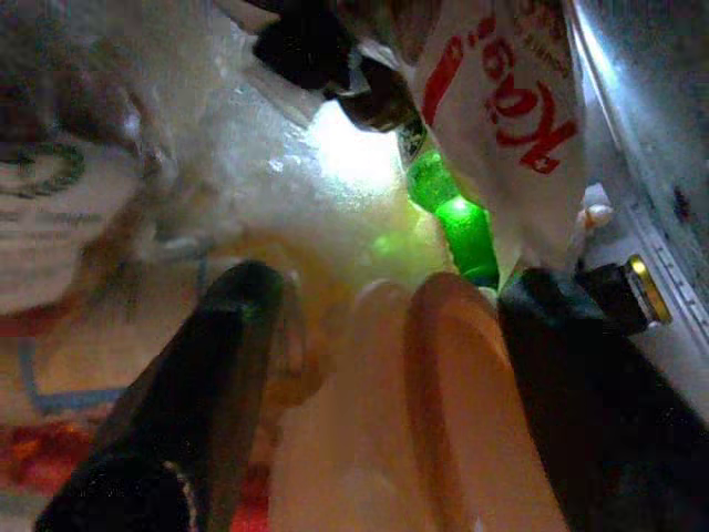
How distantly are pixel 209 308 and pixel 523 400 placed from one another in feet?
0.197

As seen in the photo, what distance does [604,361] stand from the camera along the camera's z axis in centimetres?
6.5

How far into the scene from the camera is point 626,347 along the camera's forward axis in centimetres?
6.6

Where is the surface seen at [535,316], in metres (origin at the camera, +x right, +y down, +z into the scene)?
(0.032, 0.009, 0.081)

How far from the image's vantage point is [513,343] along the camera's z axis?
0.088 meters

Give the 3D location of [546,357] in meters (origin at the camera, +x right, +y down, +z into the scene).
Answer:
(0.032, 0.016, 0.077)

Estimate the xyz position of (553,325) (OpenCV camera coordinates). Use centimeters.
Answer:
(3.3, 1.0, 7.6)

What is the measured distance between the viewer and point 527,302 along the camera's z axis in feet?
0.277

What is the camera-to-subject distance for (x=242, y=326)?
0.074m

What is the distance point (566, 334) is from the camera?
7.3 centimetres

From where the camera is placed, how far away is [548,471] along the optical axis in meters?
0.075

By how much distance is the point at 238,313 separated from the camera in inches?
2.95

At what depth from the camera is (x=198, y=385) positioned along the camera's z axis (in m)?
0.062

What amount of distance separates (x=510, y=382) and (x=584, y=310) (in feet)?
0.115
